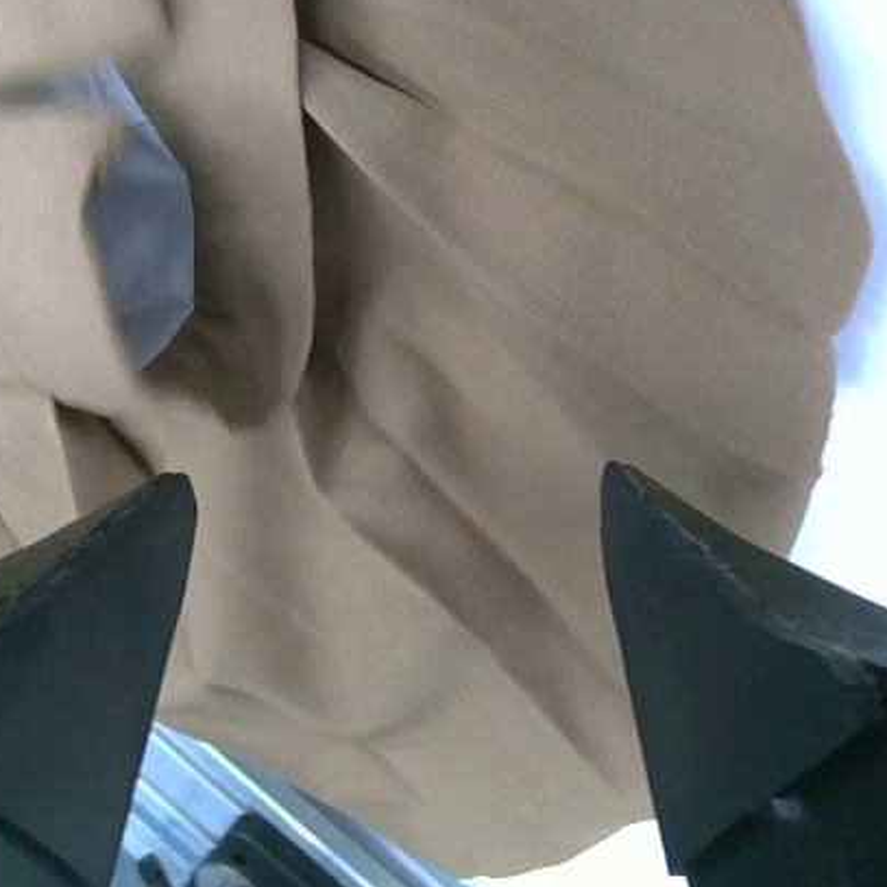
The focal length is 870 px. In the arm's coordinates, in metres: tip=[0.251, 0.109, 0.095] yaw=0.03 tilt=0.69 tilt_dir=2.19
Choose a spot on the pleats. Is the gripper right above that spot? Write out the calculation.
Pleats: at (552, 282)
Going straight down, the gripper lands at: (519, 376)
Error right in the picture ~ 0.012 m
Error up in the picture ~ 0.027 m
Picture right, in the arm's axes = (cos(yaw), sin(yaw)) = (cos(0.03), sin(0.03)) = (1.000, 0.030)
Picture up, in the arm's axes = (-sin(yaw), cos(yaw)) = (-0.030, 1.000)
Move = error right * picture right + error up * picture up = 0.012 * (1.000, 0.030) + 0.027 * (-0.030, 1.000) = (0.011, 0.027) m
Target = tip + move = (0.251, 0.109) + (0.011, 0.027) = (0.262, 0.136) m
Length of the move = sqrt(0.011**2 + 0.027**2) = 0.029 m
Lined up (within 0.02 m)? 0.029 >= 0.02, so no
